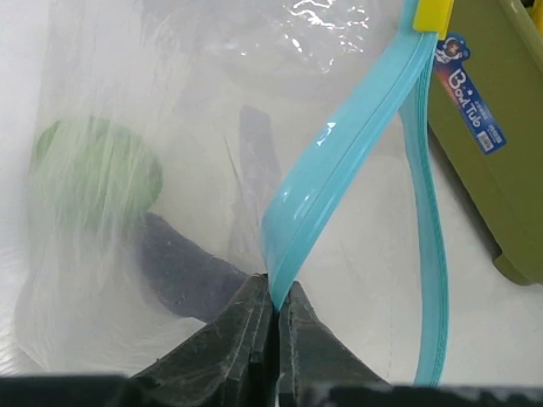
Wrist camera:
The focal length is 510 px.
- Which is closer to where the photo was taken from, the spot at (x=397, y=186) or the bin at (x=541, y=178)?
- The bin at (x=541, y=178)
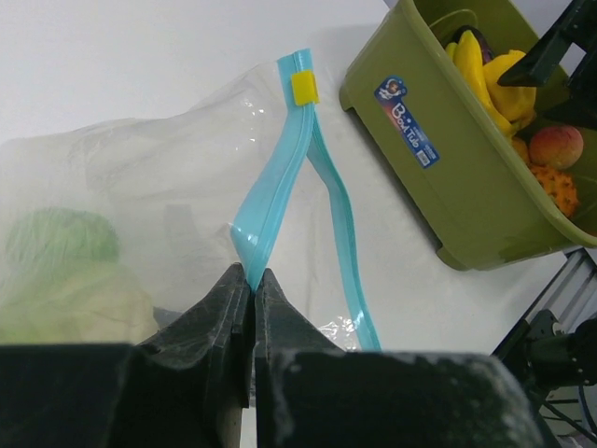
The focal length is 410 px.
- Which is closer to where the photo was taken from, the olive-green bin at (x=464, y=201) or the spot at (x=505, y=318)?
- The olive-green bin at (x=464, y=201)
